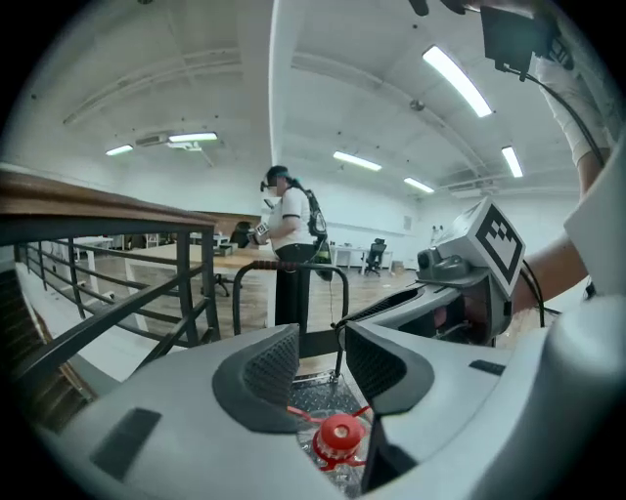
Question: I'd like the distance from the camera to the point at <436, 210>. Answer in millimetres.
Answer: 4557 mm

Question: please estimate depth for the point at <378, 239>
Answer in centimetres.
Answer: 398.8 cm

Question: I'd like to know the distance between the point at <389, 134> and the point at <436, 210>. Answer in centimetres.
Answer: 353.9 cm

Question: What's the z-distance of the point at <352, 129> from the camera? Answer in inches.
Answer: 106.6 in

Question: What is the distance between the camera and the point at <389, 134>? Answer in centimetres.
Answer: 263.5 cm

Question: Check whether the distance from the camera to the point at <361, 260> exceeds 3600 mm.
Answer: yes

